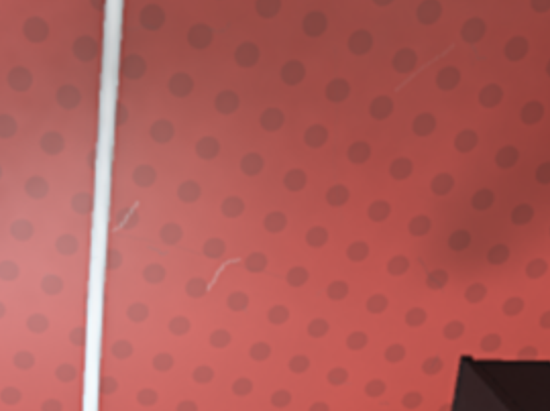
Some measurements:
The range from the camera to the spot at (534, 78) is fourteen centimetres.
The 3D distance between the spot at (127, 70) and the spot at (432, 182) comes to six centimetres.
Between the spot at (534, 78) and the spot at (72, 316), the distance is ten centimetres.
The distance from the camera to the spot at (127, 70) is twelve centimetres.
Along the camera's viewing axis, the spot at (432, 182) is fourteen centimetres out.
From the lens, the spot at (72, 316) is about thirteen centimetres away.
